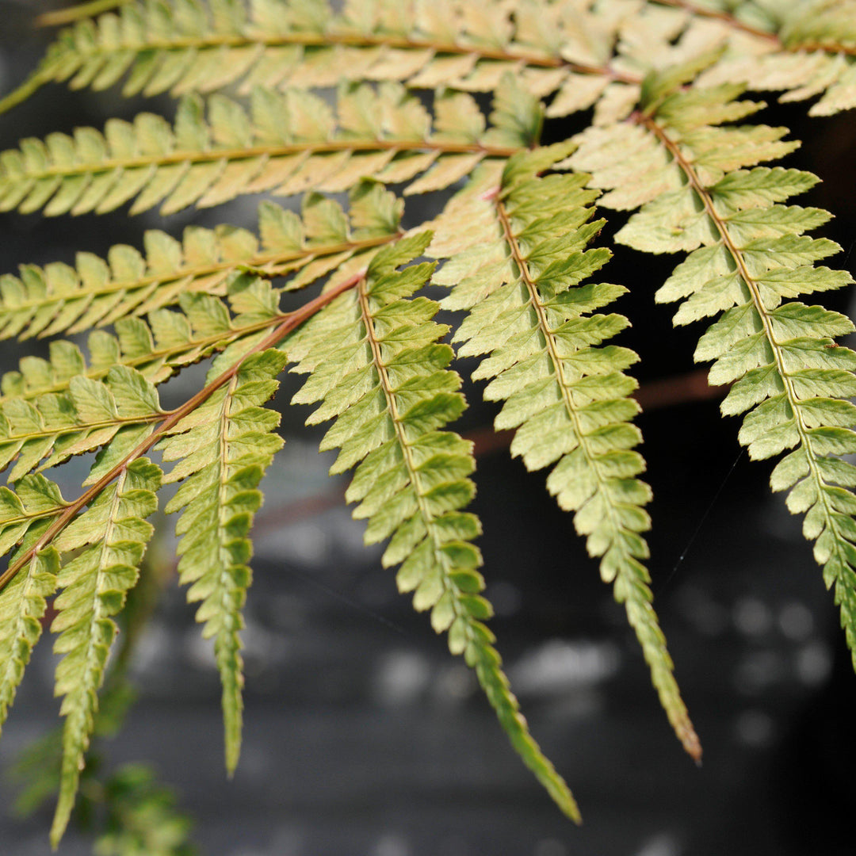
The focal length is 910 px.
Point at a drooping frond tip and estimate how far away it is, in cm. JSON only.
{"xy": [559, 366], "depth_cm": 13.8}
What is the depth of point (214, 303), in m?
0.16
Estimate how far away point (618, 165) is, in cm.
15.6
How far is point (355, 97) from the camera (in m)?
0.17
